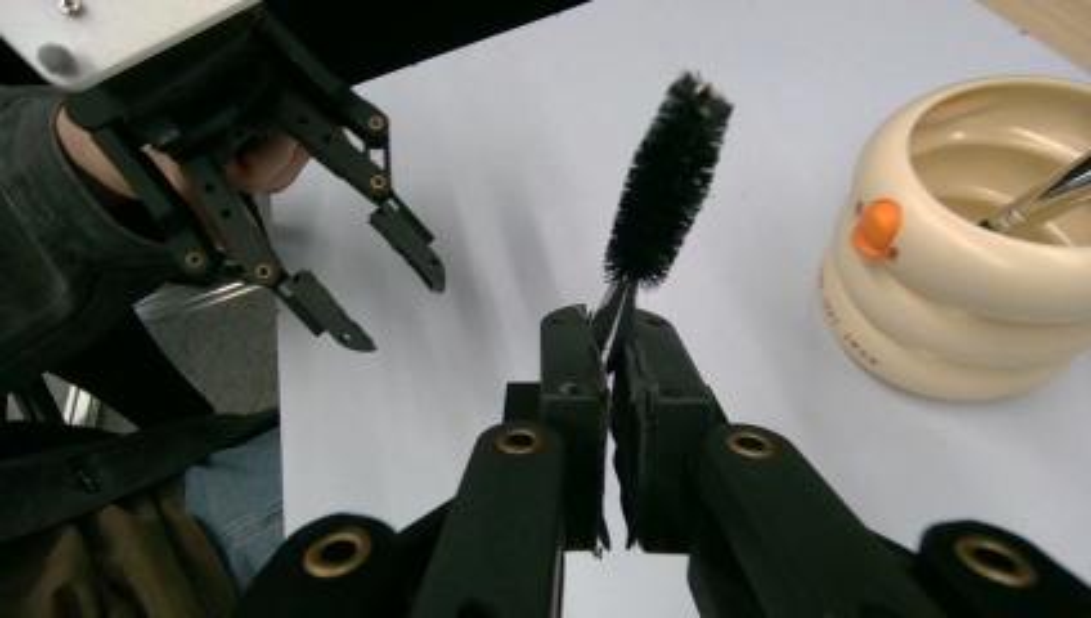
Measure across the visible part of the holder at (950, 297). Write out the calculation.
Actual span: about 12.5 cm
Opposite edges: (954, 86), (954, 400)
Span in the image = 400 - 86 = 314 px
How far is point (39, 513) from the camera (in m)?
0.32
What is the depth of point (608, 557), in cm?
24.0
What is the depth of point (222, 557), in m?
0.36
